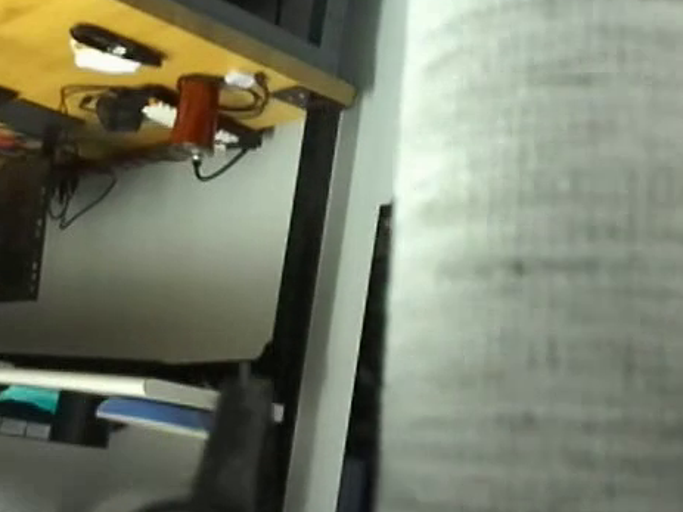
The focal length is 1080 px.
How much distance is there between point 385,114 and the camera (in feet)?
7.705

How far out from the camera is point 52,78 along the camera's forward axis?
2025 millimetres

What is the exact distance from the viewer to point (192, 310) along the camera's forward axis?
2.678 m

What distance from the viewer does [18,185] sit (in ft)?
9.259

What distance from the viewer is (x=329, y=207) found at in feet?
7.829

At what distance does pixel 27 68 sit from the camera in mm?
2002

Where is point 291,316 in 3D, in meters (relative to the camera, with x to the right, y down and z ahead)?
(-0.109, 0.133, 2.359)

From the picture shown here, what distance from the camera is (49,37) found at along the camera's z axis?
1.847m

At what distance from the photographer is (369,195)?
231.4 centimetres

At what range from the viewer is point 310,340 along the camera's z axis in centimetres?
233.0
